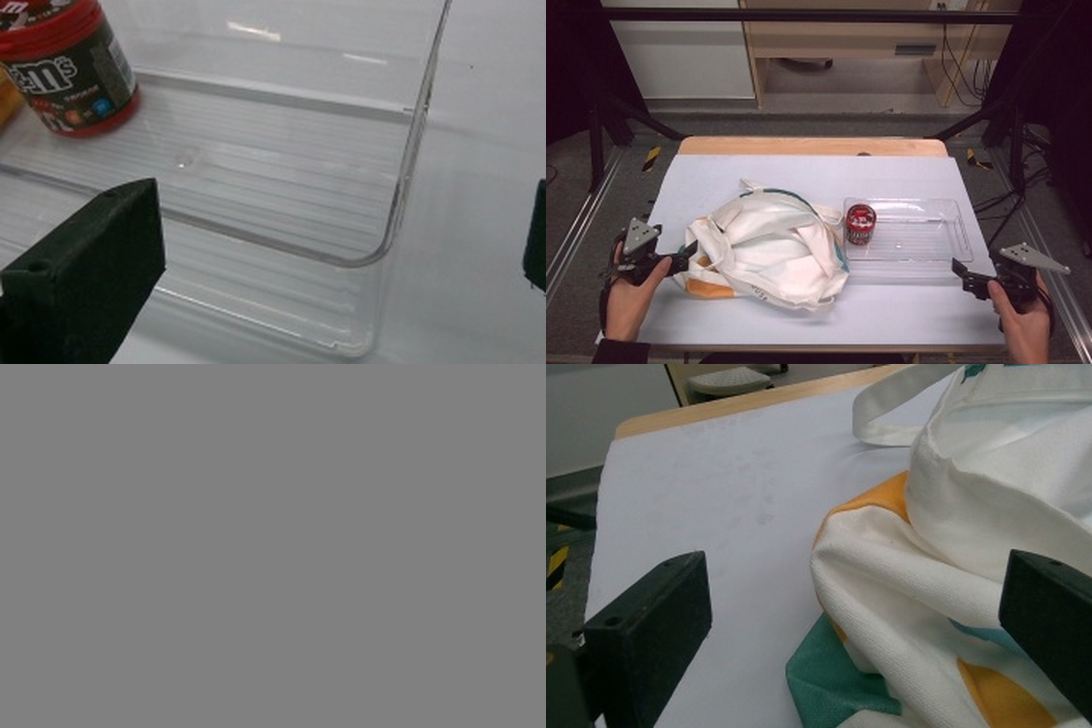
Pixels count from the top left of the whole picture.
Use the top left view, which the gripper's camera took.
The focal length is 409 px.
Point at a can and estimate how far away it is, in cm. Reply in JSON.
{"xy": [55, 57], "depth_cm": 21.6}
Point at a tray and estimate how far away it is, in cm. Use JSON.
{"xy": [417, 113], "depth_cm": 24.6}
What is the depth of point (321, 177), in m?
0.22
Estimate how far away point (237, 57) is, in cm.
30.8
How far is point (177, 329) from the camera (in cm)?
17.3
